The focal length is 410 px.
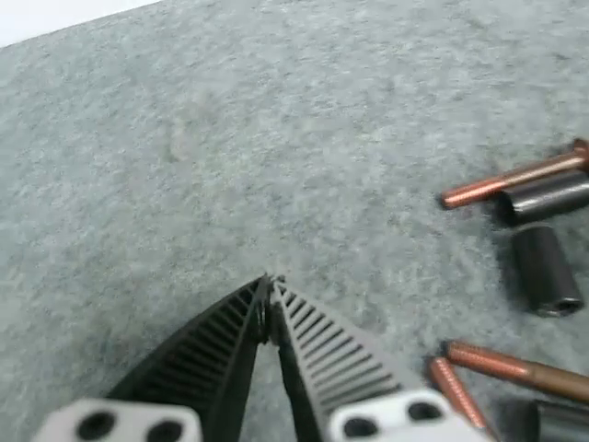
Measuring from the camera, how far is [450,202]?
0.653 ft

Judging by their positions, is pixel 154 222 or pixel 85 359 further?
pixel 154 222

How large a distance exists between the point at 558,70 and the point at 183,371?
0.844 feet

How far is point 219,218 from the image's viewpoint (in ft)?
0.759

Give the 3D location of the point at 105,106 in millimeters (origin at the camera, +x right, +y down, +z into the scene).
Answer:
(-144, -88, 319)

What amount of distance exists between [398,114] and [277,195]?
8.7 cm

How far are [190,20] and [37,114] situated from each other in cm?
14.8

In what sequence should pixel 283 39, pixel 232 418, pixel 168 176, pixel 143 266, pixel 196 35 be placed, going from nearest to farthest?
pixel 232 418 < pixel 143 266 < pixel 168 176 < pixel 283 39 < pixel 196 35

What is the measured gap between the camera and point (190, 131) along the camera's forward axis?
11.01 inches

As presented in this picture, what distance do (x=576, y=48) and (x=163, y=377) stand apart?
0.282 meters

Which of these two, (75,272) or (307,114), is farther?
(307,114)

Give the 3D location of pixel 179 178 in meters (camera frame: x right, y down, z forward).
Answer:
(-0.071, -0.027, 0.257)

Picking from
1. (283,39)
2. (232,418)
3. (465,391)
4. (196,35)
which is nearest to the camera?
(232,418)

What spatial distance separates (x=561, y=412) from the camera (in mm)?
138

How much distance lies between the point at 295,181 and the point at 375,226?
5.4 centimetres

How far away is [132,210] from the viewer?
25.0 centimetres

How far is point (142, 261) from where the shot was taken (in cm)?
22.7

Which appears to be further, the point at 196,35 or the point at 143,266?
the point at 196,35

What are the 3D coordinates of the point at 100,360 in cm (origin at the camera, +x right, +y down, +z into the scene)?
(-9.3, 6.7, 20.1)

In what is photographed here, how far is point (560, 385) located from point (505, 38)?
0.211 metres

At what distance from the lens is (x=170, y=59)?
0.334 metres

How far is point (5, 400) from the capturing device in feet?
0.658

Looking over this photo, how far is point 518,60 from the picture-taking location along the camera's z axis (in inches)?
9.77
